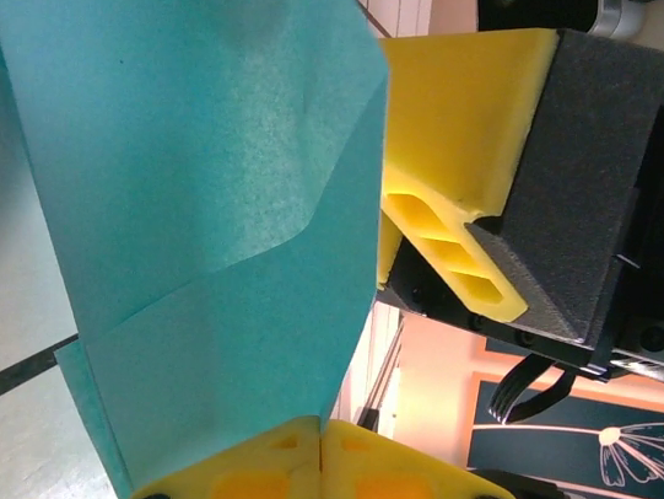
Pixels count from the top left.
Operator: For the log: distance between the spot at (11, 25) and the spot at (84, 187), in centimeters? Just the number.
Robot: 2.5
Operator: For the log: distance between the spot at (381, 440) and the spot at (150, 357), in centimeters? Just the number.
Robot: 4.9
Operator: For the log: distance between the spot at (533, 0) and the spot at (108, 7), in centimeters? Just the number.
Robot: 13.2
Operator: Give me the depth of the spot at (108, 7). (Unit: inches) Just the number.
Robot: 2.9
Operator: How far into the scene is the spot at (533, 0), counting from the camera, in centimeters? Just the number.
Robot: 15.5
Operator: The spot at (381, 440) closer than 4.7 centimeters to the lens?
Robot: nope
